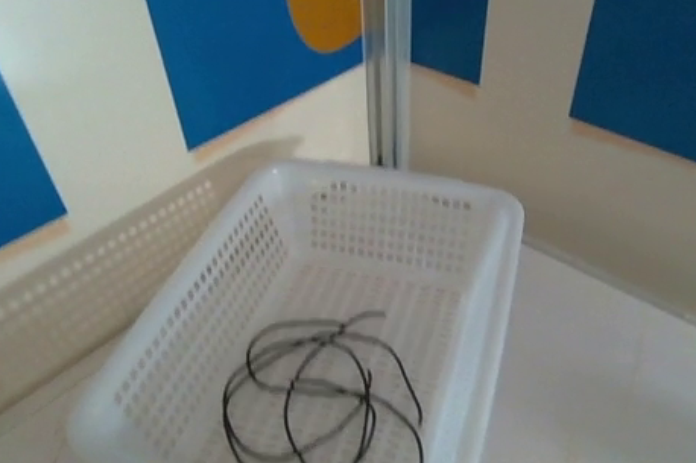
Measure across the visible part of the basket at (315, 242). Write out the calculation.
True size ≈ 26.7 cm
Edges: (150, 304), (495, 383)
Apparent size = √((495 − 150)² + (383 − 304)²) = 354 px
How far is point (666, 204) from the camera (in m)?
0.60
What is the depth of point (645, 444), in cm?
48.7
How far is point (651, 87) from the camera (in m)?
0.55
